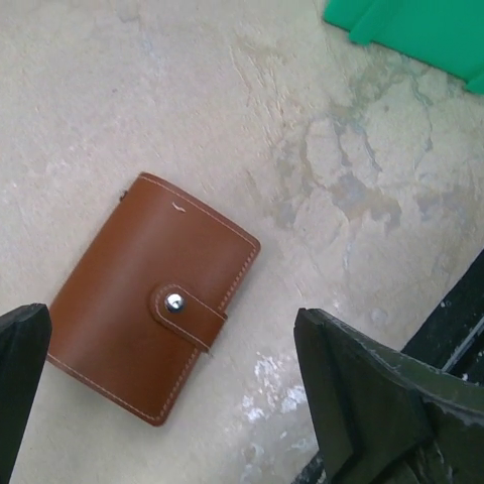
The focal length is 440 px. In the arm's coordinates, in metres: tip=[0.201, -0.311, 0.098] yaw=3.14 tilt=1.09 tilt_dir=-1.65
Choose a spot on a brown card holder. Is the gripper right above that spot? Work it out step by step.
Brown card holder: at (141, 301)
Where the gripper would land: (158, 325)
Offset right in the image ≈ -0.009 m
Offset up in the image ≈ 0.011 m
Image right, in the arm's axes = (cos(yaw), sin(yaw)) = (cos(3.14), sin(3.14)) = (-1.000, 0.002)
Image up, in the arm's axes = (-sin(yaw), cos(yaw)) = (-0.002, -1.000)
Move = offset right × image right + offset up × image up = -0.009 × (-1.000, 0.002) + 0.011 × (-0.002, -1.000) = (0.009, -0.011) m
Target = tip + move = (0.201, -0.311) + (0.009, -0.011) = (0.210, -0.322) m
Distance to move = √(0.009² + (-0.011)²) = 0.014 m
Lined up (within 0.02 m)? 0.014 < 0.02, so yes
